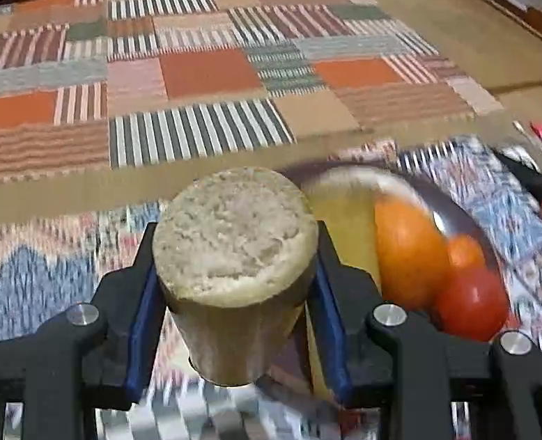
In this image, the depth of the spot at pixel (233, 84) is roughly 766 mm.
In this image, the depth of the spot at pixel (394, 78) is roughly 835 mm.
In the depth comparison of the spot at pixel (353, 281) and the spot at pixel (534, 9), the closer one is the spot at pixel (353, 281).
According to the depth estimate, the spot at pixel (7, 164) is 570 mm from the camera.
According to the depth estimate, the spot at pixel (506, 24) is 1183 mm from the camera.
